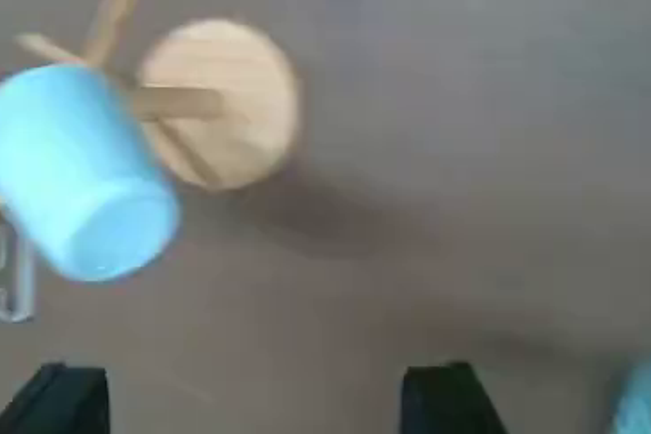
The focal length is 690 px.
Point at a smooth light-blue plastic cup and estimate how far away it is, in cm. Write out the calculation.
Location: (57, 144)
Endpoints: (5, 81), (148, 260)
Size in the image = sqrt((148 - 5)^2 + (260 - 81)^2) = 229 px
Real size: about 10.5 cm
Distance = focal length * real size / size in the image = 690 * 10.5 / 229 = 31.6 cm
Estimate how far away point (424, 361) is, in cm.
59.2
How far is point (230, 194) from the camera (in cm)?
62.6
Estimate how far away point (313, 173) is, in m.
0.60
